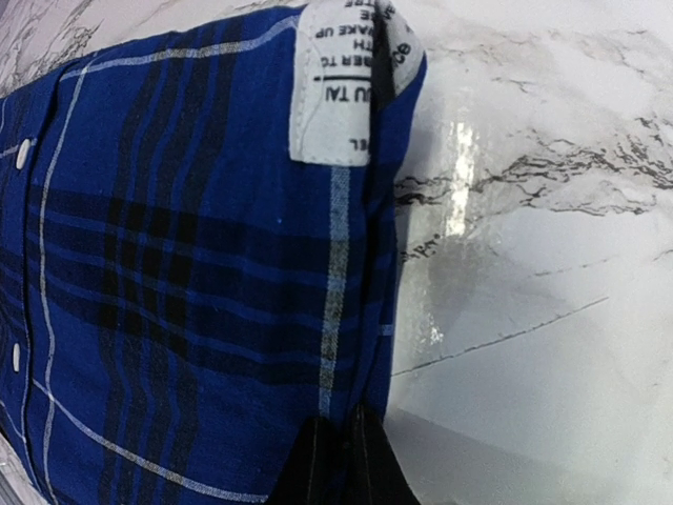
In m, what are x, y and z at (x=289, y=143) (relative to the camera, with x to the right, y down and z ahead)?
(-0.008, -0.023, 0.077)

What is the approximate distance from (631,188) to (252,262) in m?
0.104

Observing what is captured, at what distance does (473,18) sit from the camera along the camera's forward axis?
0.091m

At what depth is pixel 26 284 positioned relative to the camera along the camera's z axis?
11.5 centimetres

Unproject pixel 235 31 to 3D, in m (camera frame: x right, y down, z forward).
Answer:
(-0.027, -0.063, 0.089)

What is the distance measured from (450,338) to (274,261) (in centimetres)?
4.9

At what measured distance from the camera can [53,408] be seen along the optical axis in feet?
0.353

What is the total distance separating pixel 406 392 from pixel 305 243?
1.97 inches

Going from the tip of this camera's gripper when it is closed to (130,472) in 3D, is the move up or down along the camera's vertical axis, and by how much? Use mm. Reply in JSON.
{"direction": "down", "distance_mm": 25}

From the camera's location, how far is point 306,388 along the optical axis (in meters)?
0.085

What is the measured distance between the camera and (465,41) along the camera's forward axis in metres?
0.092

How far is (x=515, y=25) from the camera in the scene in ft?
0.283

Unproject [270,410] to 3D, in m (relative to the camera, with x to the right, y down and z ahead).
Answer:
(-0.015, 0.042, 0.089)

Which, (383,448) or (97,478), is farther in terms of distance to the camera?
(97,478)

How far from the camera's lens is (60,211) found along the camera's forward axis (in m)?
0.107

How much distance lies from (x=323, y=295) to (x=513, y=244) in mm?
50

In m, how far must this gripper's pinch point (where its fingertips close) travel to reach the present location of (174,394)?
0.049

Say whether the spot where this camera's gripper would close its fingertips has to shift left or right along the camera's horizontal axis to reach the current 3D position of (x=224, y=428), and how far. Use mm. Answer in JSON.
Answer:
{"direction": "left", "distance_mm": 31}

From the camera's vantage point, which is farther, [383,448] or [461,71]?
[461,71]

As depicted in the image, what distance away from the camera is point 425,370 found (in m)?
0.092

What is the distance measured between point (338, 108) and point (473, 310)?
60mm

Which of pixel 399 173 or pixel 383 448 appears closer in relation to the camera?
pixel 383 448

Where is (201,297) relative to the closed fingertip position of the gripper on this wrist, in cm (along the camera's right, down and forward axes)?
(-3.6, -3.9, 0.2)

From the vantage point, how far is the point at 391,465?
0.066 meters

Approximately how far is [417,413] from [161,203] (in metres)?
0.095
